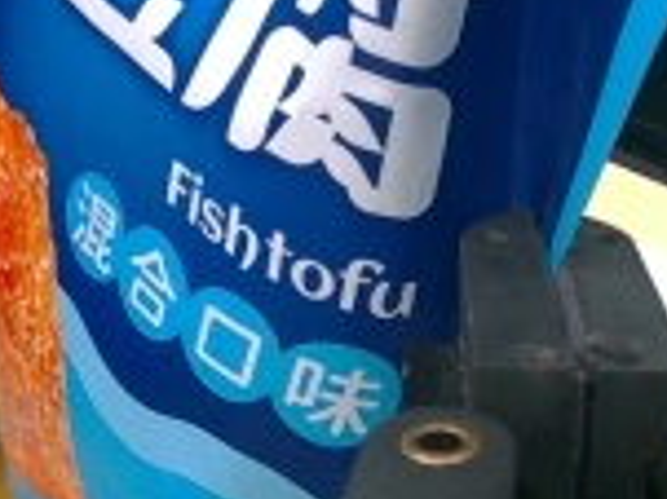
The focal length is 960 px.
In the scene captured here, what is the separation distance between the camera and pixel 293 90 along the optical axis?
134 mm

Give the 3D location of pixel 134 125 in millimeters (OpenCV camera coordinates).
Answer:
(-30, -19, 153)

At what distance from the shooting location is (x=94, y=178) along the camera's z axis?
0.163 metres

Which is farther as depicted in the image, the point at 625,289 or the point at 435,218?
the point at 435,218

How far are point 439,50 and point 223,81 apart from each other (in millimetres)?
44

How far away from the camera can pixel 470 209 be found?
0.119 metres

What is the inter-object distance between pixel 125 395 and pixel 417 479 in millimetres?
118

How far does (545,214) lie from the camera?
0.102 metres

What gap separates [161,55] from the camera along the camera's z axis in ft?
0.474

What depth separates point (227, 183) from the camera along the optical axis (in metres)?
0.145

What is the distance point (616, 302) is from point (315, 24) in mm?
62

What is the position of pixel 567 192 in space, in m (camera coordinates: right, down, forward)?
(0.024, -0.006, 0.094)

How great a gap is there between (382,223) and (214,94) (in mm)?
35

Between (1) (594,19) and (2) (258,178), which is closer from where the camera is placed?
(1) (594,19)

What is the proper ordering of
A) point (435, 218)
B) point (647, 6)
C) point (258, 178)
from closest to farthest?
1. point (647, 6)
2. point (435, 218)
3. point (258, 178)

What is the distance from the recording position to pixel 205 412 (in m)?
0.165

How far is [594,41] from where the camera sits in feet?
0.289

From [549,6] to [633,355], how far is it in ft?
0.124

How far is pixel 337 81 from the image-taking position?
0.130m

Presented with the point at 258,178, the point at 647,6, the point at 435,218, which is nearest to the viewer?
the point at 647,6

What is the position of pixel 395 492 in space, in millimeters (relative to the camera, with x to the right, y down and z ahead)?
(4, 17, 66)
